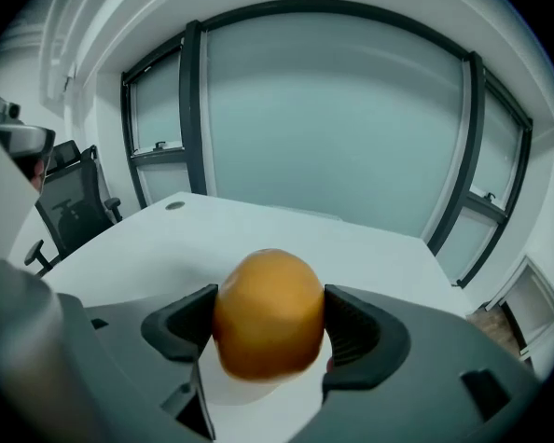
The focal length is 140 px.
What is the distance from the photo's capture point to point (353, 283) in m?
0.236

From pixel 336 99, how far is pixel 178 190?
4.224ft

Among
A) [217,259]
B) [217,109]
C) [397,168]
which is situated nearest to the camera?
[217,259]

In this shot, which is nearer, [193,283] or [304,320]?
[304,320]

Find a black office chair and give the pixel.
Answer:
(74, 208)

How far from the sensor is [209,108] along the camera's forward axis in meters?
0.685

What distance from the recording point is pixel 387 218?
0.778 m

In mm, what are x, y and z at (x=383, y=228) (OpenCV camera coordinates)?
(714, 54, 818)

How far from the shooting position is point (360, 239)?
1.125 ft

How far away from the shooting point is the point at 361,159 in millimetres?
662

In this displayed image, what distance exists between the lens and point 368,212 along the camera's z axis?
0.795 metres

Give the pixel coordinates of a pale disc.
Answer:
[244, 388]

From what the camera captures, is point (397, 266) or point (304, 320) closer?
point (304, 320)

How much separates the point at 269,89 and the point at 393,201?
3.148ft

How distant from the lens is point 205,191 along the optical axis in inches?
37.52

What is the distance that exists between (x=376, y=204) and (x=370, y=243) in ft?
1.916

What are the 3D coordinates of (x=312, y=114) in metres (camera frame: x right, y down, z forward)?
(0.189, -0.551, 0.607)

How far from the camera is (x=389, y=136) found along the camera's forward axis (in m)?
0.556

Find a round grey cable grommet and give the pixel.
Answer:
(174, 205)

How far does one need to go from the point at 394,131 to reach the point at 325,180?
46.9 centimetres
